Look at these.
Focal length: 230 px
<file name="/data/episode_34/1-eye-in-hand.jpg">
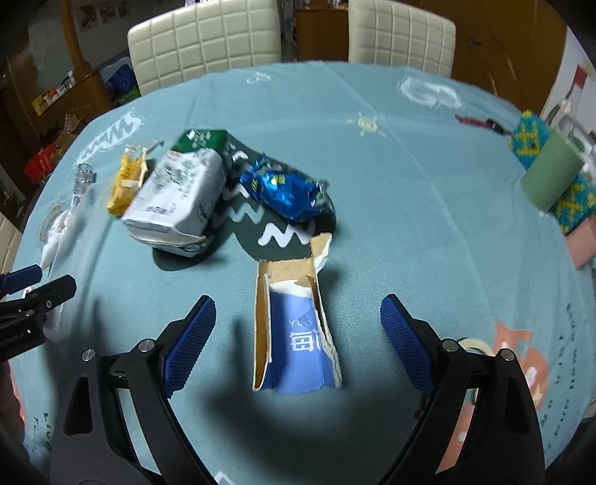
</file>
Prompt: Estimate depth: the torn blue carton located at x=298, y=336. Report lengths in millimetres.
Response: 126 millimetres from the camera.

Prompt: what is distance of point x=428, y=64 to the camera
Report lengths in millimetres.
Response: The camera is 487 millimetres from point x=428, y=64.

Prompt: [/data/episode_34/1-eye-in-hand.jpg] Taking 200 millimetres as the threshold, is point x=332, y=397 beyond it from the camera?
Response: no

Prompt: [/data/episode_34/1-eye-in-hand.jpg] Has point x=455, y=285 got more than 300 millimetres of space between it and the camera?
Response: no

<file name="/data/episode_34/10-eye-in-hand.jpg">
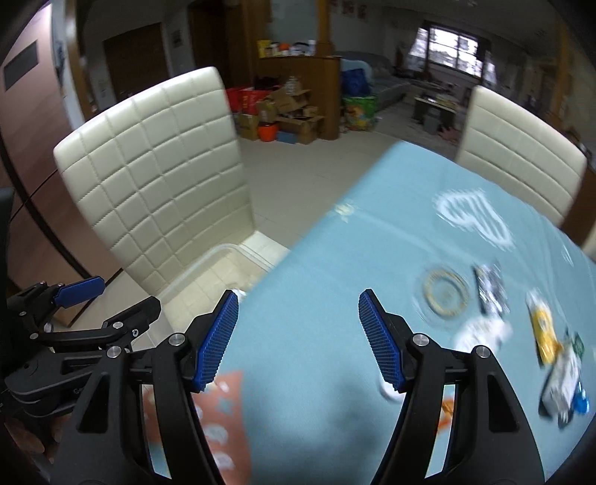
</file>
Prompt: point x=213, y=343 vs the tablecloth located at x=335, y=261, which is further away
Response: Farther: the tablecloth located at x=335, y=261

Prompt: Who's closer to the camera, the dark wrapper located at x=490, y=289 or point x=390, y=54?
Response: That would be the dark wrapper located at x=490, y=289.

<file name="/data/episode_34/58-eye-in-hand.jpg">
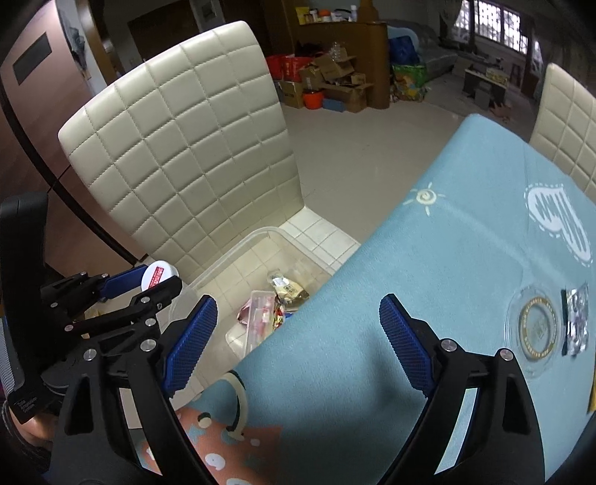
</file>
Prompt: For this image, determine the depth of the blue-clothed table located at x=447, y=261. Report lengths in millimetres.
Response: It's roughly 168 millimetres from the lens.

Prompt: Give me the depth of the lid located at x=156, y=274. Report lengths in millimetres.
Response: Roughly 178 millimetres.

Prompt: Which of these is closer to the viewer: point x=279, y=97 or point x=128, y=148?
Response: The nearer one is point x=128, y=148.

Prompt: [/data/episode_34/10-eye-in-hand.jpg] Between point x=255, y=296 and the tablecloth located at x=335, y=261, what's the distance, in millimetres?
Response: They're about 99 millimetres apart.

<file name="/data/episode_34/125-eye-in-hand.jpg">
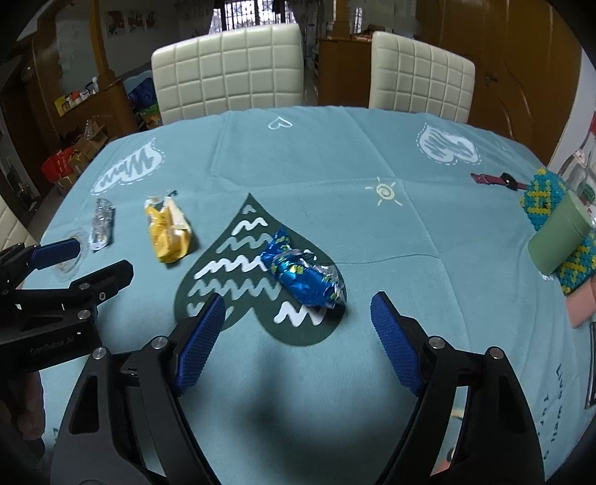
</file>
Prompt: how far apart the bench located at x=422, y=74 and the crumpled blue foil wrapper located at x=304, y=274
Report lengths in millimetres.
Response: ~699 millimetres

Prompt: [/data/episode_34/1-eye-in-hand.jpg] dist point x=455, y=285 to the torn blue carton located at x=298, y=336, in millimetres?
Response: approx 120 millimetres

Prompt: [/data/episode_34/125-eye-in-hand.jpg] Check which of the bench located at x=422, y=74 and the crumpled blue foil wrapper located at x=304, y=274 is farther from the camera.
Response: It's the bench.

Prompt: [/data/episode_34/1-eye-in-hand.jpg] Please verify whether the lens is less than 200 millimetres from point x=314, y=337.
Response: yes

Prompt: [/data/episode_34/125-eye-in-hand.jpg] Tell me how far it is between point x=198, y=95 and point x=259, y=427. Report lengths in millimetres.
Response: Close to 658 millimetres.

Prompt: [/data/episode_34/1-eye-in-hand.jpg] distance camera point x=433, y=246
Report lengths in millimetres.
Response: Looks like 157 millimetres.

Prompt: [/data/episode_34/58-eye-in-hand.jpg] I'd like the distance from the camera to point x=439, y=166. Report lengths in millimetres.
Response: 238 millimetres or so.

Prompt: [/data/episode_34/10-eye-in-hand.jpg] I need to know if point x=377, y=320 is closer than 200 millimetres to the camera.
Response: yes

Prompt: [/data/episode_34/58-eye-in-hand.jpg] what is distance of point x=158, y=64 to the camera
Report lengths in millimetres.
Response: It's roughly 241 millimetres from the lens.

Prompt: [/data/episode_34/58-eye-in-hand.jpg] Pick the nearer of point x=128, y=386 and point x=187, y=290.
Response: It looks like point x=128, y=386 is nearer.

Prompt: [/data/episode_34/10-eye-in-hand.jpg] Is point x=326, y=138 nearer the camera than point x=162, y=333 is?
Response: no

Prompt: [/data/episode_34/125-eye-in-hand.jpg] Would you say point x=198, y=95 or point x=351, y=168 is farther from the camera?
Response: Point x=198, y=95 is further away.

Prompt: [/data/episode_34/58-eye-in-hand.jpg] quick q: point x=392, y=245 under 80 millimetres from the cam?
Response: no

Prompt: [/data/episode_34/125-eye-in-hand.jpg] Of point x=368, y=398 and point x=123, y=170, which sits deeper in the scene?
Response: Point x=123, y=170 is further.

